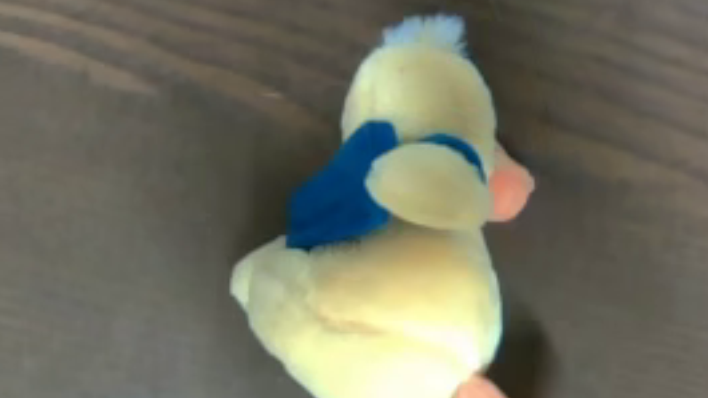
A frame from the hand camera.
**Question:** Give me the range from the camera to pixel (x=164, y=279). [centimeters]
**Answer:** 29.0 centimeters.

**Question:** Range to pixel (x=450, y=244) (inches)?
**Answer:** 9.3 inches.

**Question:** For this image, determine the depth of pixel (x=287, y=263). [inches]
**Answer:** 9.2 inches.

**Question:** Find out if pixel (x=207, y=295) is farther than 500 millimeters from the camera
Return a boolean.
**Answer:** False

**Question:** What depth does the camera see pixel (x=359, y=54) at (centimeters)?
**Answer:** 31.5 centimeters.

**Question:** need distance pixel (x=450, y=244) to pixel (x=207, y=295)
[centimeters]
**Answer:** 9.5 centimeters.

